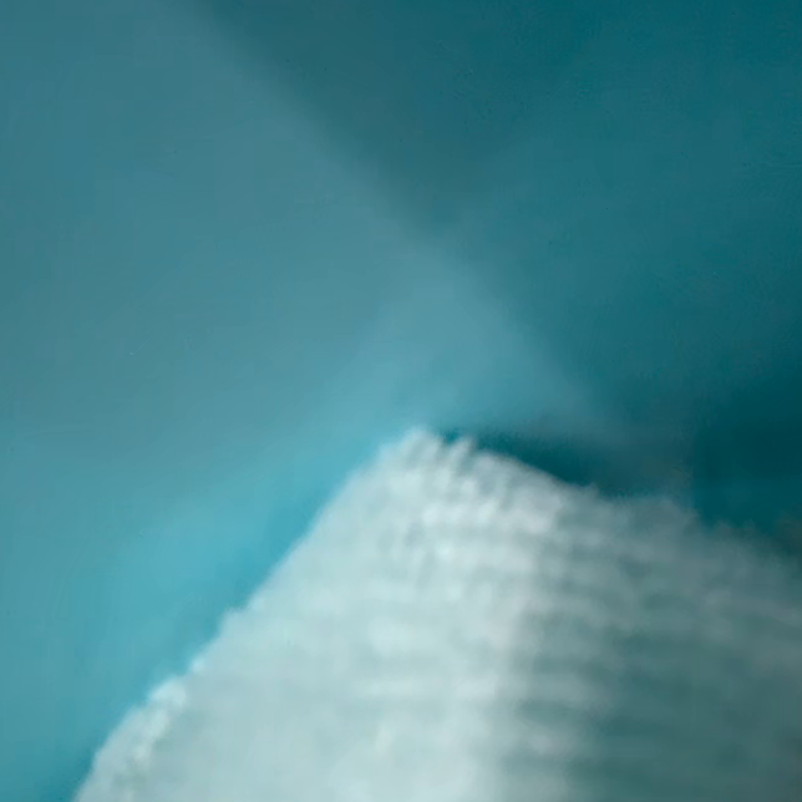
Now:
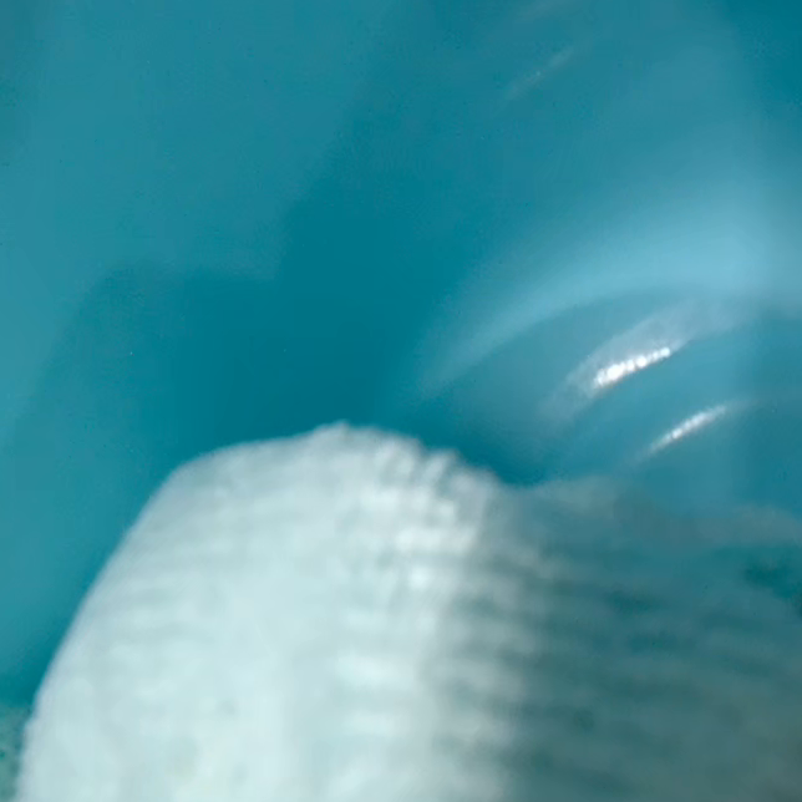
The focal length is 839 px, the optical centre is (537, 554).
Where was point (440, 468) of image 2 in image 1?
moved
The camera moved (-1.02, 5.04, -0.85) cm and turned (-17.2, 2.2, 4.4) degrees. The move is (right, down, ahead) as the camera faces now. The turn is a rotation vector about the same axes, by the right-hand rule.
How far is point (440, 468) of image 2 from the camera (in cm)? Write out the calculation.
In image 1: it moved, so can't triangulate
Depth ≈ 6.5 cm
